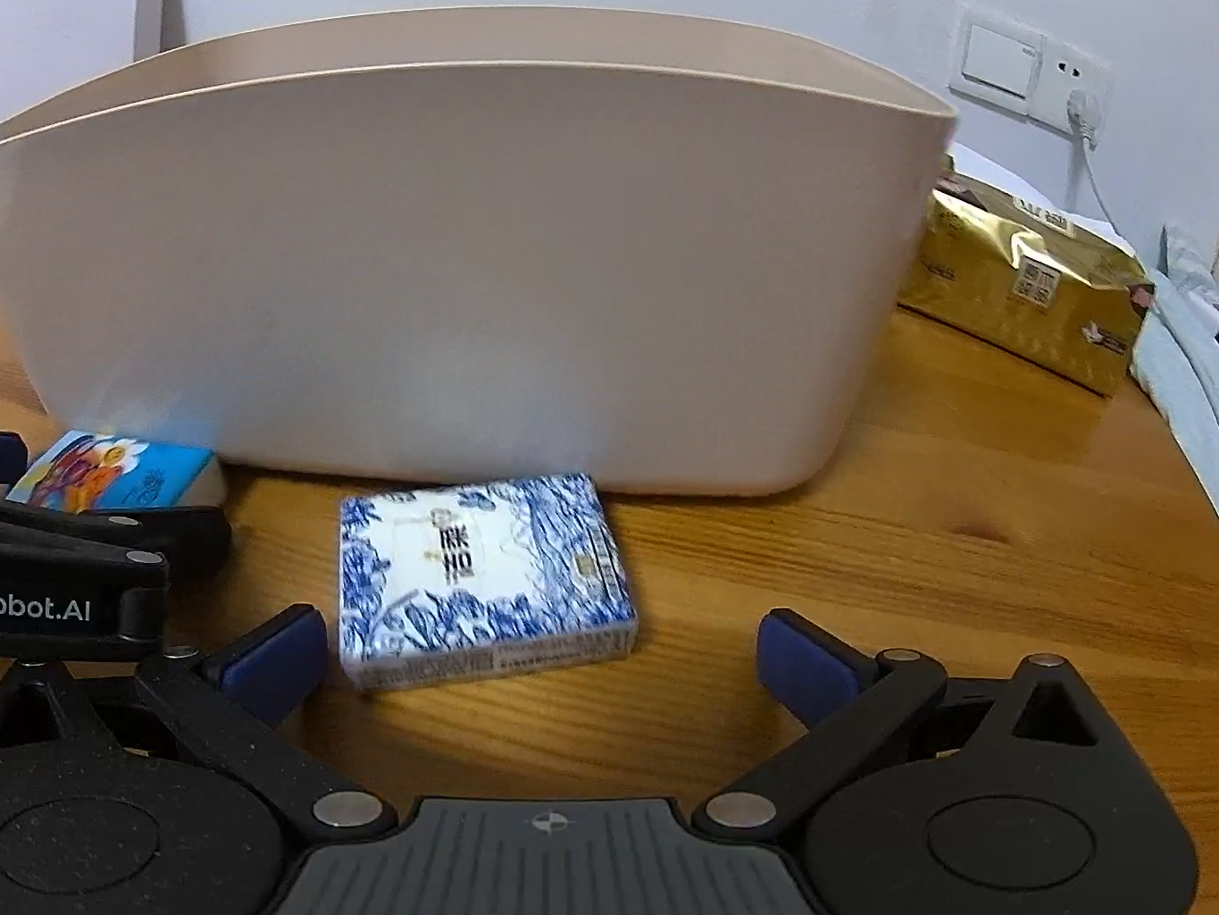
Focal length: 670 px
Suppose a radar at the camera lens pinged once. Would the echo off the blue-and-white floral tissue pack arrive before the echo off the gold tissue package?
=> yes
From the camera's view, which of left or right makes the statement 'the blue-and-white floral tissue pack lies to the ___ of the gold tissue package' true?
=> left
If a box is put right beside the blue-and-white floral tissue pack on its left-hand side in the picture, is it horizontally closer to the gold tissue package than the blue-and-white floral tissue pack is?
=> no
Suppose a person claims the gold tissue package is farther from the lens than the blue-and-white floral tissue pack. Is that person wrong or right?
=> right
